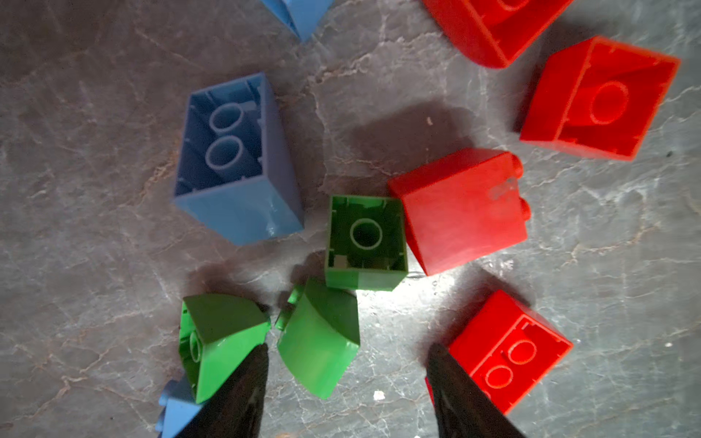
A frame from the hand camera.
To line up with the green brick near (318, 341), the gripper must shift left.
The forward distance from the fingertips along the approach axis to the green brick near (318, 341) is 0.011 m.
